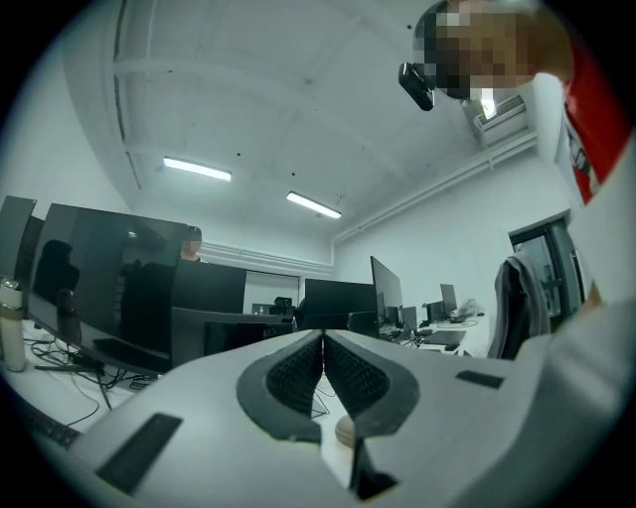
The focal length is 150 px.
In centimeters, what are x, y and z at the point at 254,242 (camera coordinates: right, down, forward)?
(-152.8, -26.6, 342.1)

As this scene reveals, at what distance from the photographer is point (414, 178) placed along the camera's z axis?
2.576m

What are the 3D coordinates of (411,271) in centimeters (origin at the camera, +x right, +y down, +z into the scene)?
(169.5, 32.3, 246.6)

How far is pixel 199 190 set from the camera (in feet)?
9.311

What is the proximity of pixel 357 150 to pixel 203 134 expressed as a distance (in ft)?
8.566

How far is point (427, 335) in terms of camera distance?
976mm

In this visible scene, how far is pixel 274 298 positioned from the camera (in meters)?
3.558

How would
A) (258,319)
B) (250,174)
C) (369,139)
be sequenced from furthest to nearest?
(250,174) → (369,139) → (258,319)

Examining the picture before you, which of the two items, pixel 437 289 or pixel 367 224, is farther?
pixel 367 224

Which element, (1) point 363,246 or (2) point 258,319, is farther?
(1) point 363,246

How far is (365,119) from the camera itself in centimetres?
168.7

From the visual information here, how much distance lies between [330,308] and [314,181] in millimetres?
2676

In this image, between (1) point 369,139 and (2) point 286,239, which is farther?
(2) point 286,239

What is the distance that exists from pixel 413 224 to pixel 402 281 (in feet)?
3.606

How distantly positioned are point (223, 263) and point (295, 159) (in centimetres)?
267.9

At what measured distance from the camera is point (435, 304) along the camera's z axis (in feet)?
4.499

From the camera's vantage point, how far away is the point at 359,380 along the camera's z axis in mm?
73

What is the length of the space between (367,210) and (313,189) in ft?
4.776

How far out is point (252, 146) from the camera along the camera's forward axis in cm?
209.0

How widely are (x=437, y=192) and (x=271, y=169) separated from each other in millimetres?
3144

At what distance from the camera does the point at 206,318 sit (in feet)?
1.321

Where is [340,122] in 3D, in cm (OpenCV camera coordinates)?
(30.3, -184.7, 169.6)

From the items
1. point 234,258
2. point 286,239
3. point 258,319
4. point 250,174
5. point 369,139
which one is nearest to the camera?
point 258,319
